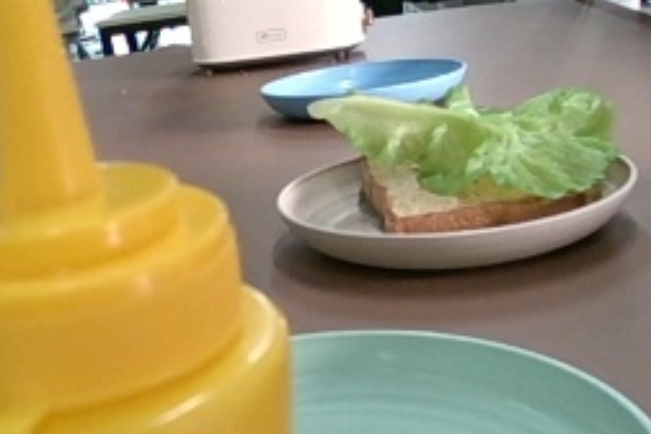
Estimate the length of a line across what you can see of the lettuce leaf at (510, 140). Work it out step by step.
Physical size ≈ 14.5 cm
Opposite edges: (350, 140), (610, 140)
Size in the image = 610 - 350 = 260 px
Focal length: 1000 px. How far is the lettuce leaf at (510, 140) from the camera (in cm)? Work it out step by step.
Depth = focal length × physical size / size in the image = 1000 × 14.5 / 260 = 55.8 cm
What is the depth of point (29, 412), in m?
0.092
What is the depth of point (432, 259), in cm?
48.7
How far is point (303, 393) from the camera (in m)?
0.365
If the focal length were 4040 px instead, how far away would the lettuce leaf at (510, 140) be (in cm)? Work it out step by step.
Depth = focal length × physical size / size in the image = 4040 × 14.5 / 260 = 225.3 cm
